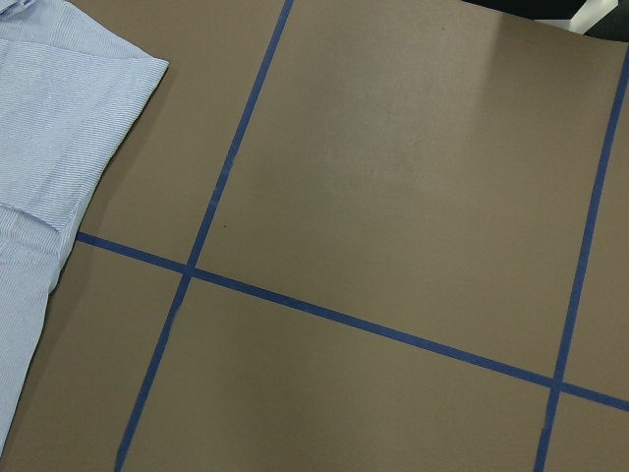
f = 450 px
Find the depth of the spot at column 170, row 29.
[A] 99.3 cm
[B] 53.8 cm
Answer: [B]
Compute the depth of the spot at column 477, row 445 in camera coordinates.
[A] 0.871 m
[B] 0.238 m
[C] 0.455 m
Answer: [C]
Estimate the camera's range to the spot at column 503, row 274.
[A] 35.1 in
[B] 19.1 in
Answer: [B]
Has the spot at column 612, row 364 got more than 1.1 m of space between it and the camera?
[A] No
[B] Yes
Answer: [A]
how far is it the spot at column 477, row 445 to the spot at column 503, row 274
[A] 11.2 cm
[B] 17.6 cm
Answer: [B]
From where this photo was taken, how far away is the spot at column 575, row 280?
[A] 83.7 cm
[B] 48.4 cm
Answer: [B]
